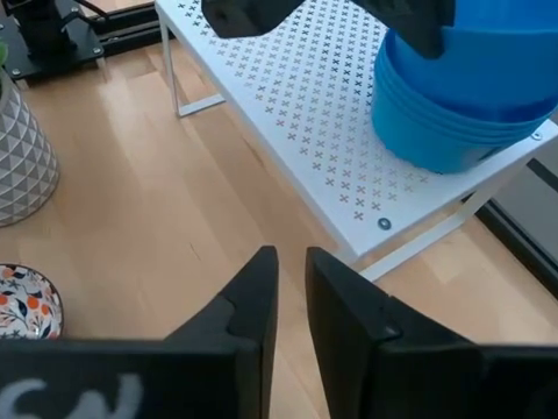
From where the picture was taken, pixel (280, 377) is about thirty-five centimetres away.
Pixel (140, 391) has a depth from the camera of three centimetres.
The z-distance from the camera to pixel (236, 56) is thirty-five centimetres.
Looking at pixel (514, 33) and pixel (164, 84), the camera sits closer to pixel (514, 33).
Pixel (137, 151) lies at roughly forty-eight centimetres from the camera.
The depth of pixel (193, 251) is forty-one centimetres.
